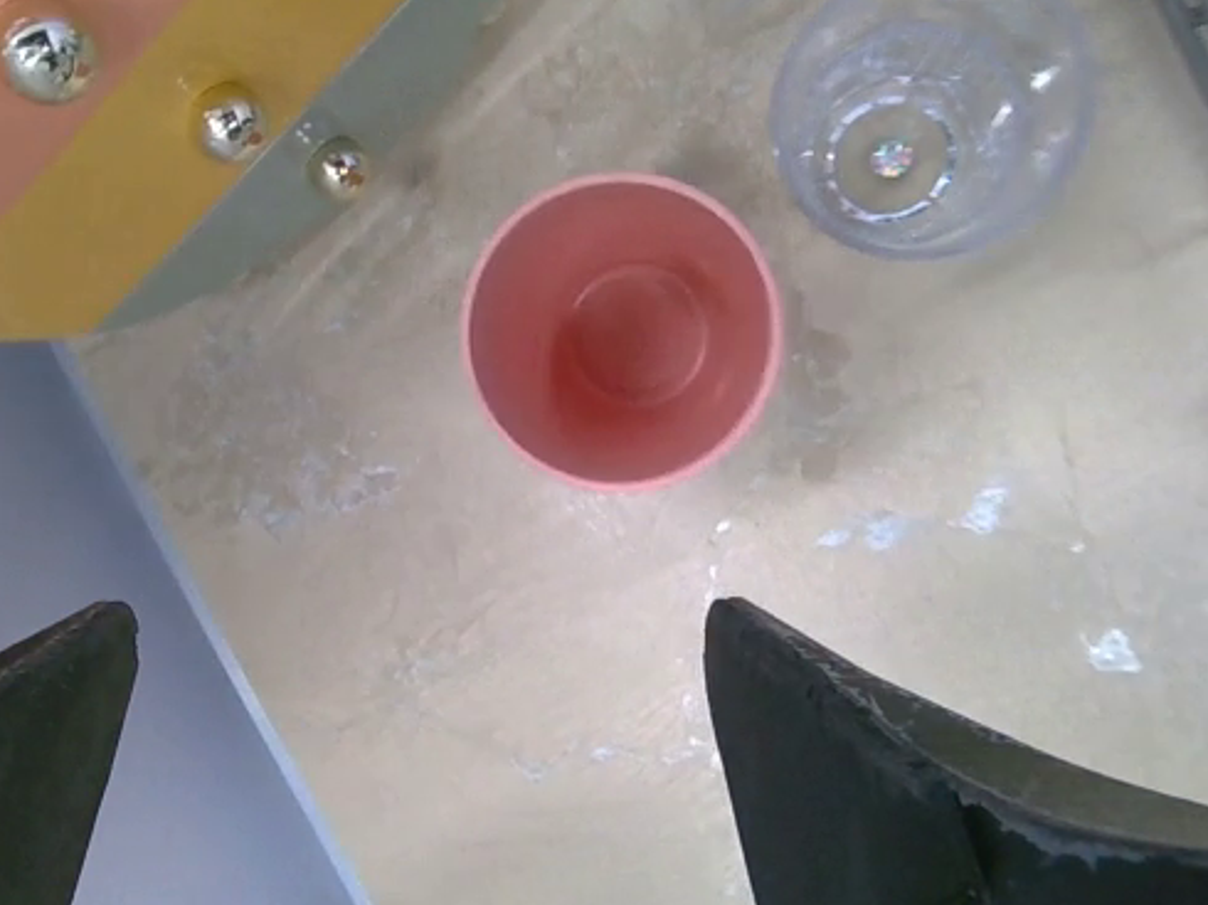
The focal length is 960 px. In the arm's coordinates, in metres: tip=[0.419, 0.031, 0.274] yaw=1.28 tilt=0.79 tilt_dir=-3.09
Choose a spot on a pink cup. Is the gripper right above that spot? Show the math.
Pink cup: at (620, 309)
Where the gripper would land: (651, 461)
Error right in the picture ≈ -0.013 m
Error up in the picture ≈ 0.061 m
Picture right, in the arm's axes = (cos(yaw), sin(yaw)) = (cos(1.28), sin(1.28)) = (0.287, 0.958)
Picture up, in the arm's axes = (-sin(yaw), cos(yaw)) = (-0.958, 0.287)
Move = error right * picture right + error up * picture up = -0.013 * (0.287, 0.958) + 0.061 * (-0.958, 0.287) = (-0.062, 0.005) m
Goal = tip + move = (0.419, 0.031) + (-0.062, 0.005) = (0.357, 0.036) m
Distance to move = sqrt((-0.062)^2 + 0.005^2) = 0.062 m
Lined up (within 0.02 m)? 0.062 >= 0.02, so no
